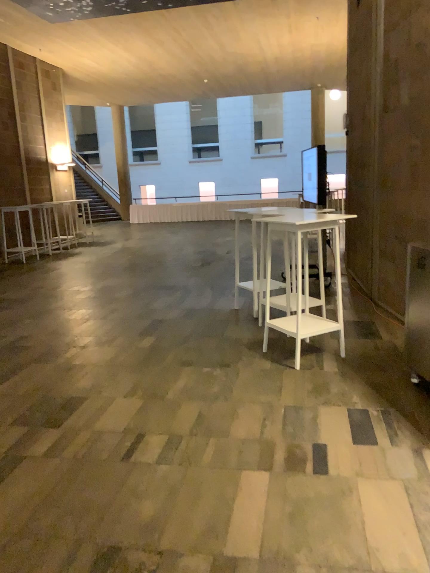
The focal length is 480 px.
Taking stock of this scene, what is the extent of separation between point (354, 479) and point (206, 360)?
6.16ft

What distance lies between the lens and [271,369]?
3.82m

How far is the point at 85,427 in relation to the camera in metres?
3.03

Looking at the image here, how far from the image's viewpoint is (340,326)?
396 centimetres

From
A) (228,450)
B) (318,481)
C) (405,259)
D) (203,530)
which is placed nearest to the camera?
(203,530)

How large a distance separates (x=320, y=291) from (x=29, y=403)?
2.72 metres

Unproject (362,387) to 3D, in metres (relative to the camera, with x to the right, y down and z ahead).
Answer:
(1.07, 0.77, 3.41)

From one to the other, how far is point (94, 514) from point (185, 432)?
2.69 ft

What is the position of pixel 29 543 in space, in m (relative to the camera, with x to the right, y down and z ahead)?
(-0.79, 1.13, 2.04)

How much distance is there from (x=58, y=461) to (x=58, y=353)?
1812 millimetres

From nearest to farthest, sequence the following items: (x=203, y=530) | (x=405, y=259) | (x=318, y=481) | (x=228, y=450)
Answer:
(x=203, y=530) → (x=318, y=481) → (x=228, y=450) → (x=405, y=259)

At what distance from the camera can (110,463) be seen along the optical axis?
8.62 feet

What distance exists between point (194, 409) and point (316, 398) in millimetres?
837

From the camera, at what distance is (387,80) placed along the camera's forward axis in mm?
4703

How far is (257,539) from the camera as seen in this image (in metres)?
2.02

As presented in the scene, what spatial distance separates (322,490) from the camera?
7.58 feet

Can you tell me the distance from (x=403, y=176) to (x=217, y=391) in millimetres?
2759

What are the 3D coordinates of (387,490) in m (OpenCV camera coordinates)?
(0.83, 1.01, 2.29)

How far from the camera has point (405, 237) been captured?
15.0 ft

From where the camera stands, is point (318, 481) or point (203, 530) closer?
point (203, 530)

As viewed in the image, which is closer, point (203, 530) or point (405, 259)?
point (203, 530)

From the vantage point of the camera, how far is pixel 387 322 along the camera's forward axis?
4820mm
